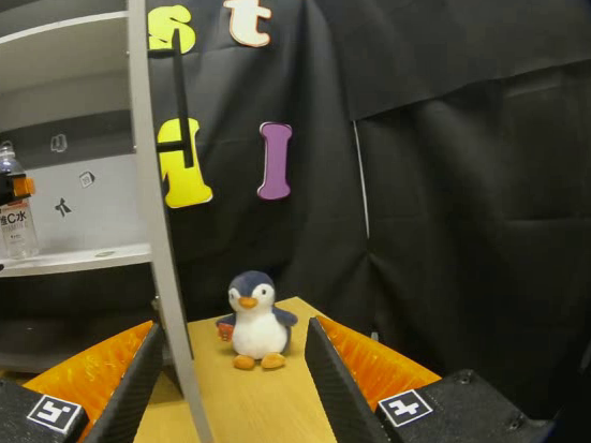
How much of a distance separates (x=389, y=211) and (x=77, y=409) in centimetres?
119.6

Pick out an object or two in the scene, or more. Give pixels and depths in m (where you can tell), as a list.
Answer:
- bottle (16, 220)
- plush penguin (257, 322): 0.636 m

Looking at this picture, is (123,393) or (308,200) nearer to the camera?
(123,393)

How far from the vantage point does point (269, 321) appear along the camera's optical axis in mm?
643

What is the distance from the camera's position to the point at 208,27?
94.3cm

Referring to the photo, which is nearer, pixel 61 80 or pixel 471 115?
pixel 61 80

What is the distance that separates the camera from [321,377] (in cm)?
12.4

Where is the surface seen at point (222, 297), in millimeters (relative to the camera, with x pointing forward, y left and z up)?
(1088, 245, -303)

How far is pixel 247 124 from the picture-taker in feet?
3.45

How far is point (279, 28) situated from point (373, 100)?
0.49 meters

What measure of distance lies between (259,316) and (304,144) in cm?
76.7

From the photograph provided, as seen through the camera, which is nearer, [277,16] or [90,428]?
[90,428]

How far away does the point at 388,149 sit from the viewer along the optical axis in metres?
1.11

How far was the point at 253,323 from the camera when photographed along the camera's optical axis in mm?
636

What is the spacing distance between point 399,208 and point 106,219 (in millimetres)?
948

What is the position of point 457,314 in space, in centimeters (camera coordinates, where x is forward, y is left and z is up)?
(95.1, -57.9, -35.4)

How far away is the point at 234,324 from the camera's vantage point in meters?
0.67

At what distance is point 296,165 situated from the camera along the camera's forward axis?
3.841 feet
